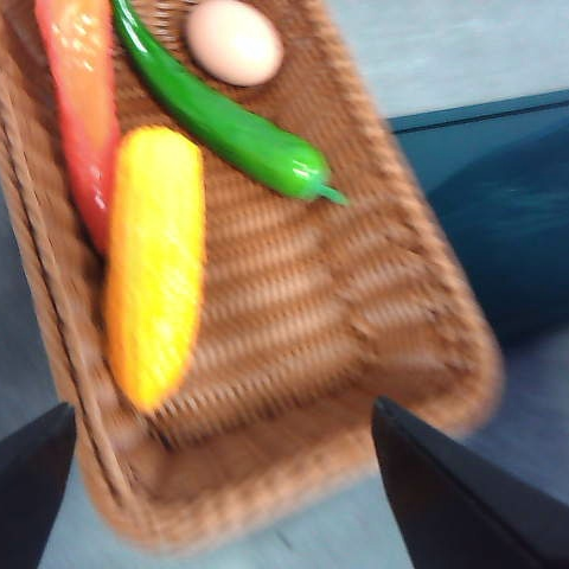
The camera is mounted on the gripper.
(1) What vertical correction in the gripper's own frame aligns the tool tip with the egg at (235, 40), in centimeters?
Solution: 9.5 centimeters up
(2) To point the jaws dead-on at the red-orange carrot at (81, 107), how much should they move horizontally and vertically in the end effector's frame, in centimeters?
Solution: 7.6 centimeters to the left; 5.9 centimeters up
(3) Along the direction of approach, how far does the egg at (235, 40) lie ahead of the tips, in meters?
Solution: Roughly 0.249 meters
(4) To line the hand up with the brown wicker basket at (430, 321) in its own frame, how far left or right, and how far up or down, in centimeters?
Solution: 10.5 centimeters to the right; 4.4 centimeters down
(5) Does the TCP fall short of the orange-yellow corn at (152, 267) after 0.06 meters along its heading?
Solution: Yes
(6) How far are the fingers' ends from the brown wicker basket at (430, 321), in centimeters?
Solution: Roughly 18.8 centimeters
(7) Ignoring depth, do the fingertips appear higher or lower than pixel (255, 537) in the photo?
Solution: Higher
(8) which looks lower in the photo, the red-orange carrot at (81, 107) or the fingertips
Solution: The fingertips
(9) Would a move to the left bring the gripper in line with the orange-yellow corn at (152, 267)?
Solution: Yes
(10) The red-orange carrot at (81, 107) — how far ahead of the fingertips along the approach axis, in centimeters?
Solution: Roughly 19.1 centimeters
